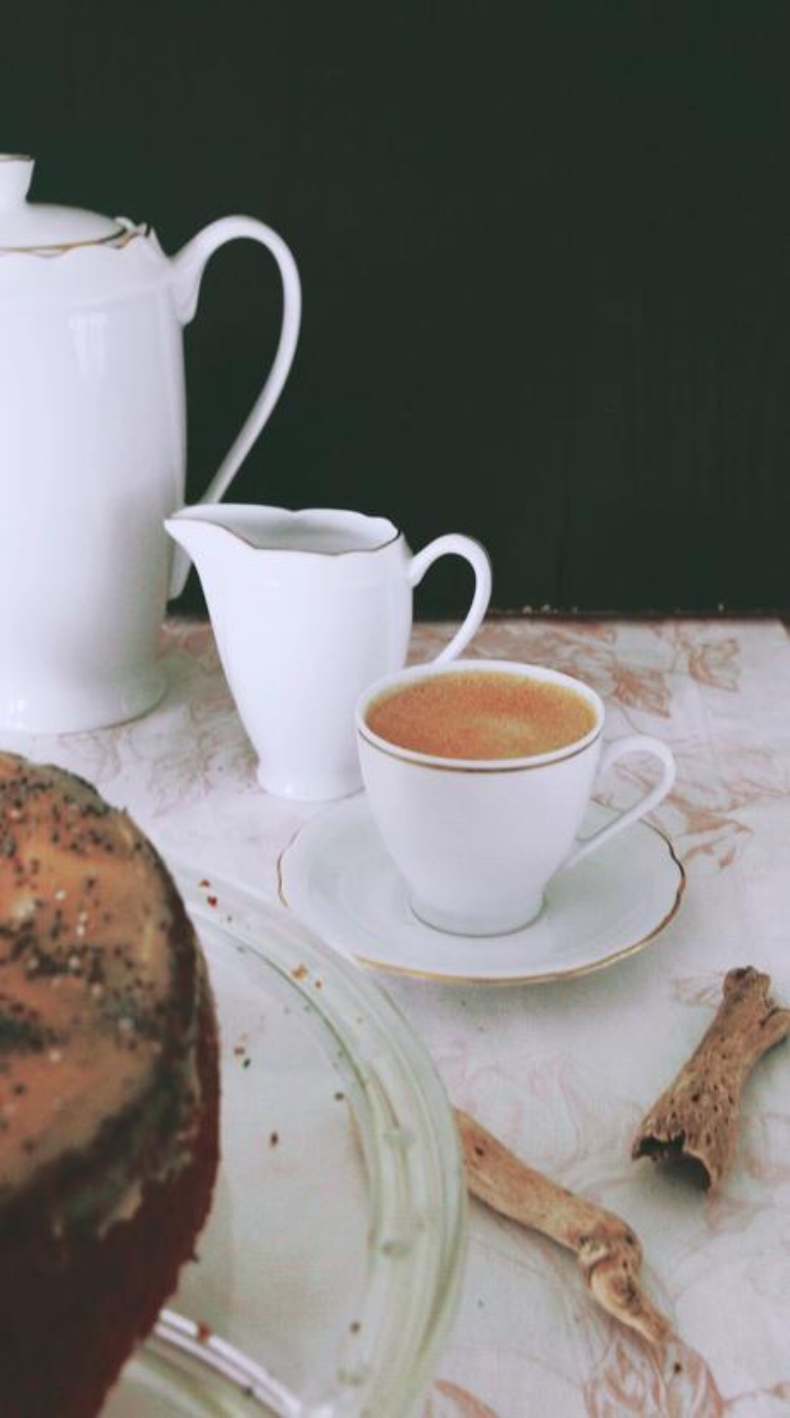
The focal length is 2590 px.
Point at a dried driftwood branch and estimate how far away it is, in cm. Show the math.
Location: (564, 1226)
Edges: (455, 1120), (668, 1326)
Size in pixels = √((668 - 455)² + (1326 - 1120)²) = 296 px
Actual size ≈ 8.4 cm
Depth = focal length × actual size / size in pixels = 2590 × 8.4 / 296 = 73.5 cm
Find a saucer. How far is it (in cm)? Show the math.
Location: (533, 953)
Edges: (282, 895), (674, 912)
Size in pixels = √((674 - 282)² + (912 - 895)²) = 392 px
Actual size ≈ 13.2 cm
Depth = focal length × actual size / size in pixels = 2590 × 13.2 / 392 = 87.2 cm
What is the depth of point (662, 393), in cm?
125.2
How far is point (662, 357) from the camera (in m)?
1.244
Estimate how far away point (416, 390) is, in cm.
124.9
